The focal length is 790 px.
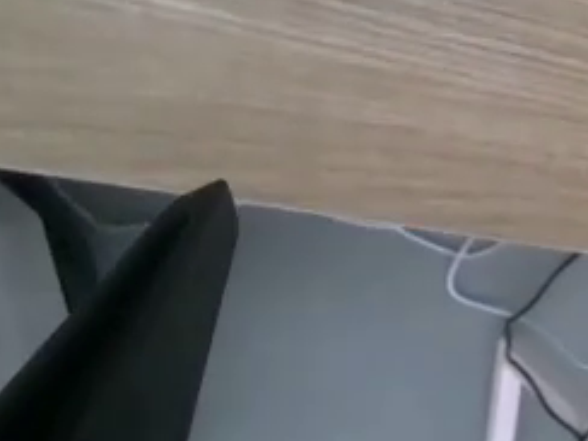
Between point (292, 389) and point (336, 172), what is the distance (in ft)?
2.31

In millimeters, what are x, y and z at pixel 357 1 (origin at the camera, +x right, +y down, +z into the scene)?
(24, -81, 293)

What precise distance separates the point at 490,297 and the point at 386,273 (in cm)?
14.3

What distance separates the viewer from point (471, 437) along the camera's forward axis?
1.01 meters

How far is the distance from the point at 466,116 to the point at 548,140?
3.8cm

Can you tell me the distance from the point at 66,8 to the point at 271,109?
7.2 cm

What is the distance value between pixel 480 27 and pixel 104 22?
0.13 meters

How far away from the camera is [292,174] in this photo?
0.30m

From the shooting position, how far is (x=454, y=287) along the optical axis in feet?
3.23

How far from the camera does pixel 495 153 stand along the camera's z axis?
1.030ft

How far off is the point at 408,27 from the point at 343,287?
27.08 inches

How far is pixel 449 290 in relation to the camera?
98.2 centimetres

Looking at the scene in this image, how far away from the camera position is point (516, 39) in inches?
11.98

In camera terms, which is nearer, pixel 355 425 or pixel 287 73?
pixel 287 73

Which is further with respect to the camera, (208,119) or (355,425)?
(355,425)

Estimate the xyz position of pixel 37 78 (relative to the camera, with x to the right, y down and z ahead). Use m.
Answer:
(-0.081, -0.046, 0.285)

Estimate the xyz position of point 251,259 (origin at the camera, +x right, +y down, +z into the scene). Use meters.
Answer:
(-0.044, 0.045, 0.955)

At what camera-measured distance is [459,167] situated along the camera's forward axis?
314mm

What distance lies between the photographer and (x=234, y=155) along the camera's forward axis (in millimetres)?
299

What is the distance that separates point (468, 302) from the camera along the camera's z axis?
98.6 centimetres
